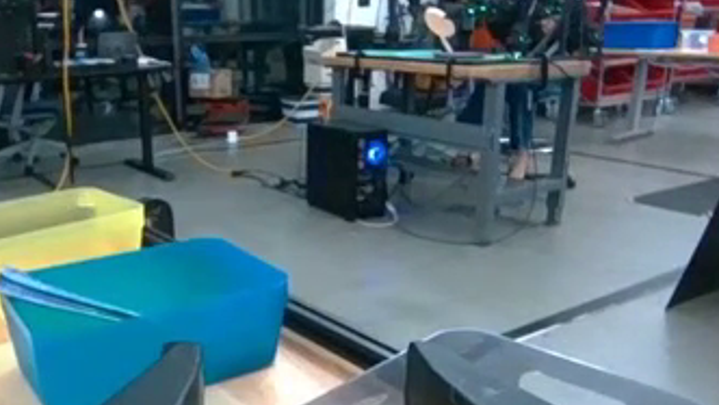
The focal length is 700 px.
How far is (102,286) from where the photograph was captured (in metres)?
0.52

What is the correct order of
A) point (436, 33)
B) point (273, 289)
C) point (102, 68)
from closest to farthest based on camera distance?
point (273, 289)
point (436, 33)
point (102, 68)

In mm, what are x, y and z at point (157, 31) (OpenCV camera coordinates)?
(-1379, -1162, 4740)

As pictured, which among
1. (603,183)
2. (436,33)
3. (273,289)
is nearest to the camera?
(273,289)

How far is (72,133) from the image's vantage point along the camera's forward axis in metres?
4.57

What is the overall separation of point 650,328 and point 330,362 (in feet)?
7.94

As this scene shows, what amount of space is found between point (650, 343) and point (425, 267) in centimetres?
96.3

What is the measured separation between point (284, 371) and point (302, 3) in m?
5.15

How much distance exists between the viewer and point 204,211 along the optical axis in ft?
12.77

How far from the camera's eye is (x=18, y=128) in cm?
430.1

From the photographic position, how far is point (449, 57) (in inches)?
136.34

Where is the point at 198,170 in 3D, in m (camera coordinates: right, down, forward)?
(-1.111, -0.224, 4.769)

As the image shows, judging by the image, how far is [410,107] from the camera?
4041 millimetres

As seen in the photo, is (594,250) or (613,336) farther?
(594,250)

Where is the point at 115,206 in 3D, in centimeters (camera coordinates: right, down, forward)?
(-25.5, 0.4, 71.3)

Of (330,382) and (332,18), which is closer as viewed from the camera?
(330,382)

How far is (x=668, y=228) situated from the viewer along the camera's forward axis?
3.81 metres

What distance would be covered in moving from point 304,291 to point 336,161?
1.08 m

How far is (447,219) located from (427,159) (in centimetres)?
34.5

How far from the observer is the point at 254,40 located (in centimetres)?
526.5

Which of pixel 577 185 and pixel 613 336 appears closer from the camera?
pixel 613 336

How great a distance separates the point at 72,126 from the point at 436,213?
8.120ft

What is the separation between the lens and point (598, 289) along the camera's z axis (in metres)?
2.99
